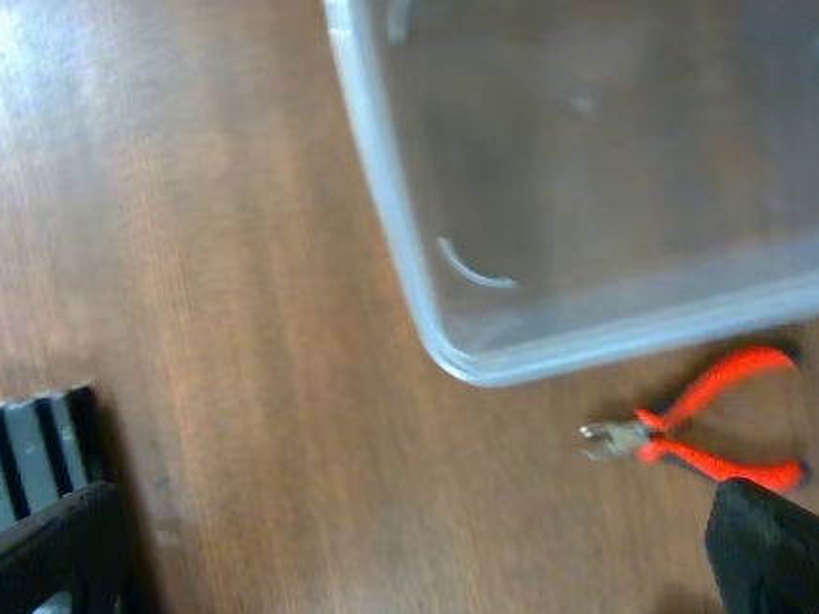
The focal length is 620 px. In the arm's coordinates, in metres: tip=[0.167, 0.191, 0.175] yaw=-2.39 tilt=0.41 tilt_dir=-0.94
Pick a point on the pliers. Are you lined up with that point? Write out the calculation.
Pliers: pixel (637, 436)
Going straight down, the gripper lands at: (400, 352)
Offset right in the picture ≈ 0.112 m
Offset up in the picture ≈ -0.041 m
Picture right, in the arm's axes = (cos(yaw), sin(yaw)) = (cos(-2.39), sin(-2.39)) = (-0.731, -0.683)
Picture up, in the arm's axes = (-sin(yaw), cos(yaw)) = (0.683, -0.731)
Move = offset right × picture right + offset up × picture up = 0.112 × (-0.731, -0.683) + (-0.041) × (0.683, -0.731) = (-0.110, -0.047) m
Target = tip + move = (0.167, 0.191) + (-0.110, -0.047) = (0.057, 0.144) m
Distance to move = √((-0.110)² + (-0.047)²) = 0.120 m
Lined up (within 0.02 m)? 0.120 ≥ 0.02, so no
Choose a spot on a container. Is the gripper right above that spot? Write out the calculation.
Container: pixel (692, 141)
Going straight down, the gripper lands at: (400, 352)
Offset right in the picture ≈ 0.135 m
Offset up in the picture ≈ 0.098 m
Picture right, in the arm's axes = (cos(yaw), sin(yaw)) = (cos(-2.39), sin(-2.39)) = (-0.731, -0.683)
Picture up, in the arm's axes = (-sin(yaw), cos(yaw)) = (0.683, -0.731)
Move = offset right × picture right + offset up × picture up = 0.135 × (-0.731, -0.683) + 0.098 × (0.683, -0.731) = (-0.032, -0.164) m
Target = tip + move = (0.167, 0.191) + (-0.032, -0.164) = (0.135, 0.027) m
Distance to move = √((-0.032)² + (-0.164)²) = 0.167 m
Lined up (within 0.02 m)? 0.167 ≥ 0.02, so no
